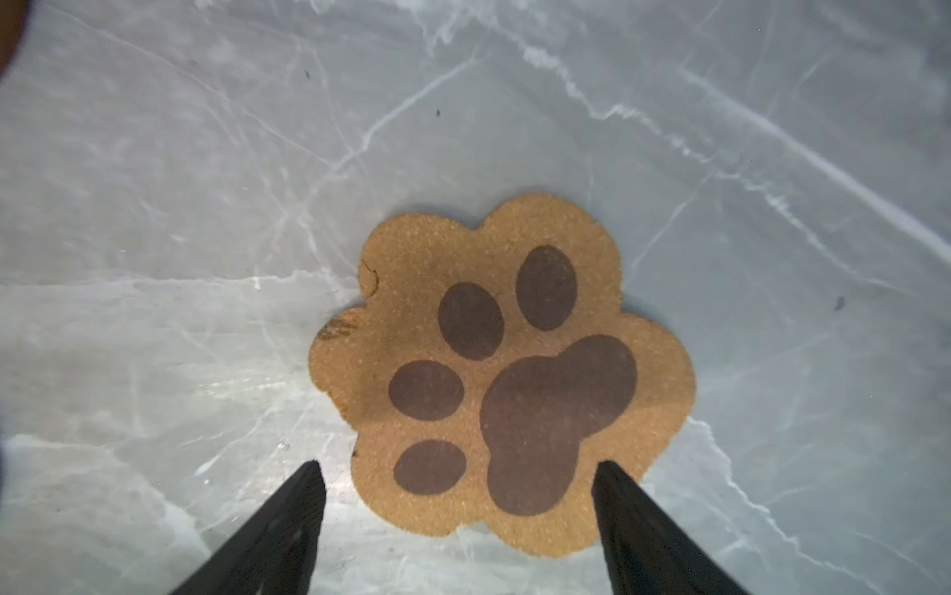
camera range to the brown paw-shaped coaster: 113 mm
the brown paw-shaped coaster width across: 120 mm
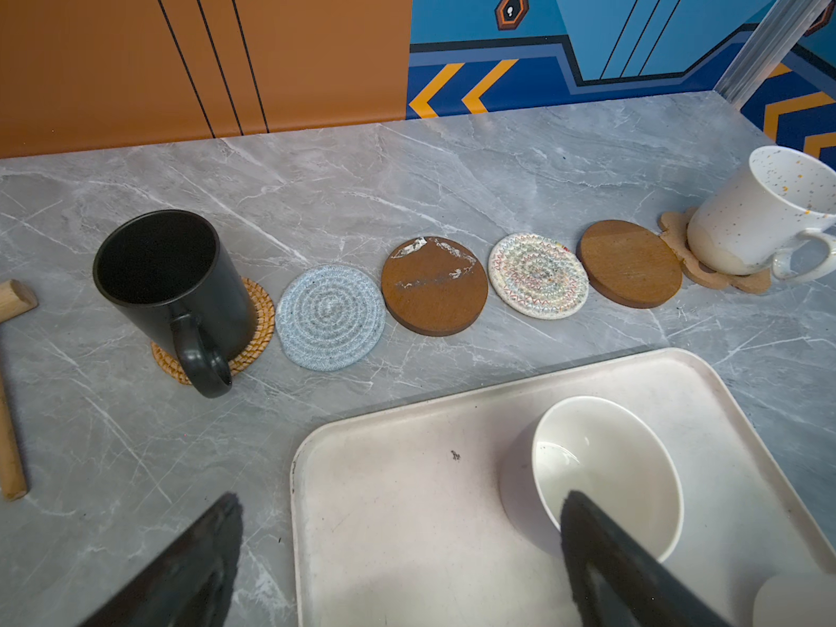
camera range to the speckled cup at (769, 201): 322 mm
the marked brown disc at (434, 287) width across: 107 mm
